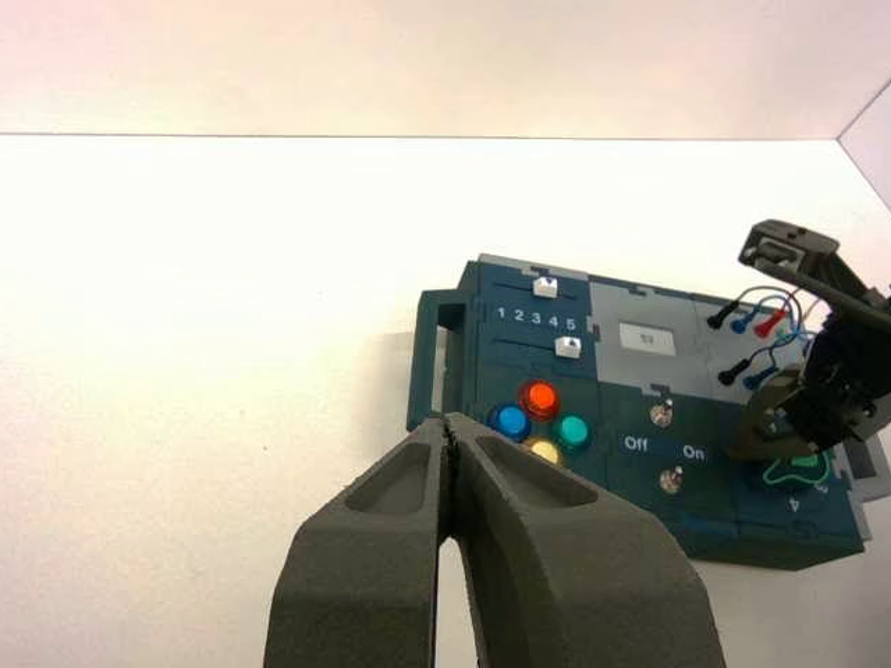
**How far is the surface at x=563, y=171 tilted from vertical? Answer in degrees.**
90 degrees

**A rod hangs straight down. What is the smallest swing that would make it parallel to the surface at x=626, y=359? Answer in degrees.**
89 degrees

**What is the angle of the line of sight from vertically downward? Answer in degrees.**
34 degrees

